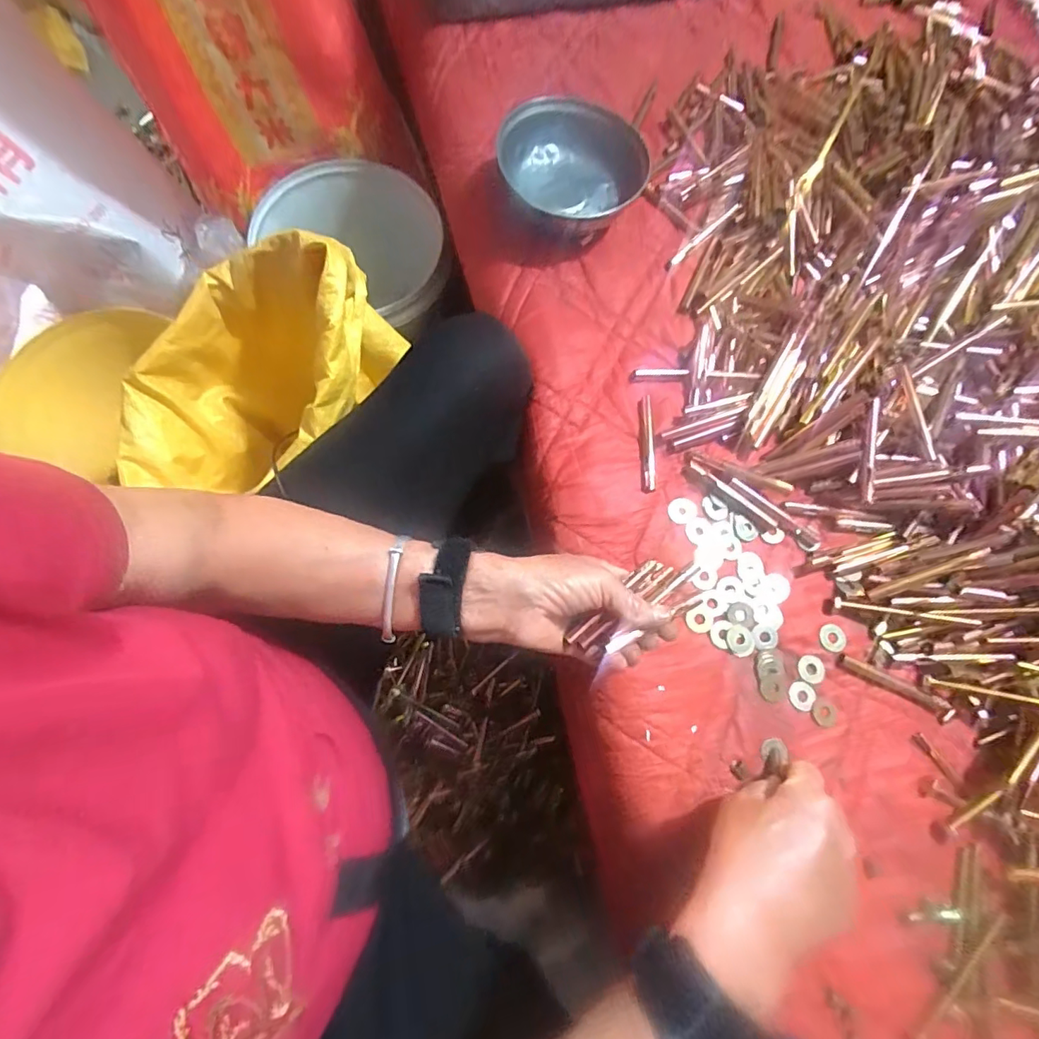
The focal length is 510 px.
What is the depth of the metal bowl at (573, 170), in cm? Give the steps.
Opposite edges: (496, 164), (651, 164)
True size ≈ 15.1 cm
Size in pixels = 651 - 496 = 155 px
Distance from the camera = focal length × true size / size in pixels = 510 × 15.1 / 155 = 49.7 cm
